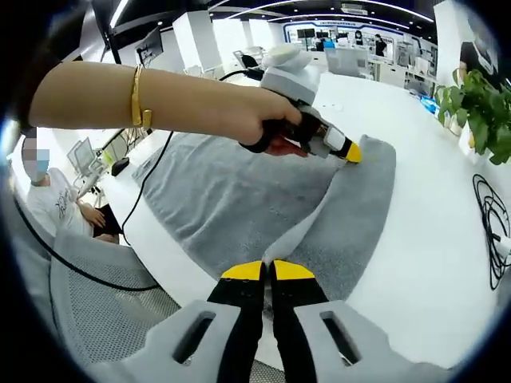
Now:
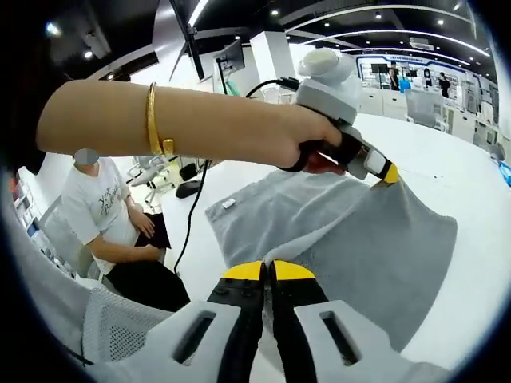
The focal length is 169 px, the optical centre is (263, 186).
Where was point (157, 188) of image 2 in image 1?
[102, 192]
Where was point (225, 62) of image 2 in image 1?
[145, 51]
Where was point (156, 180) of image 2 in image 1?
[100, 185]
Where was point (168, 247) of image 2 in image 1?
[120, 233]
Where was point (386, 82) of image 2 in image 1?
[313, 45]
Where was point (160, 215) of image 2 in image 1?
[107, 205]
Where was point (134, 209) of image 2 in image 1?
[84, 206]
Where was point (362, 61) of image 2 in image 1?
[290, 28]
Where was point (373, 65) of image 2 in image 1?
[299, 31]
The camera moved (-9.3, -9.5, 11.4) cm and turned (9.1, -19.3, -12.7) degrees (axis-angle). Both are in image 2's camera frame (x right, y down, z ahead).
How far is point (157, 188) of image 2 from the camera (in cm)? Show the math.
Same point in image 1: (102, 192)
Lens distortion: too large to triangulate
Depth by eye ≈ 245.9 cm
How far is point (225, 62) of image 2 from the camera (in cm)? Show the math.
Same point in image 1: (145, 51)
Lens distortion: too large to triangulate
Depth by eye ≈ 153.1 cm
